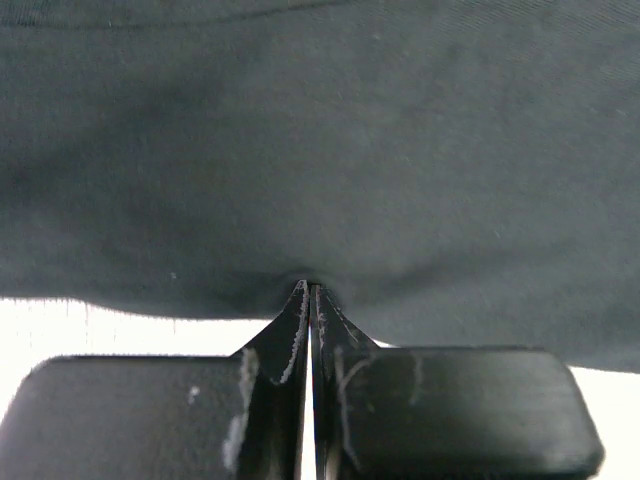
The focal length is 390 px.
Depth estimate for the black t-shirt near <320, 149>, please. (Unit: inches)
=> 5.4 inches
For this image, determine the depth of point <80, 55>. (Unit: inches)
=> 4.6 inches
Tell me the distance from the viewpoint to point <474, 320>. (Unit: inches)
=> 6.8 inches
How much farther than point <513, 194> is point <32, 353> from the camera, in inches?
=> 1.0 inches
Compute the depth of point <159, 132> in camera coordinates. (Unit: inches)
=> 5.1 inches
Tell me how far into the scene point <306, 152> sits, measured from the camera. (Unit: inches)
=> 5.4 inches
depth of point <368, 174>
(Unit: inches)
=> 5.6 inches
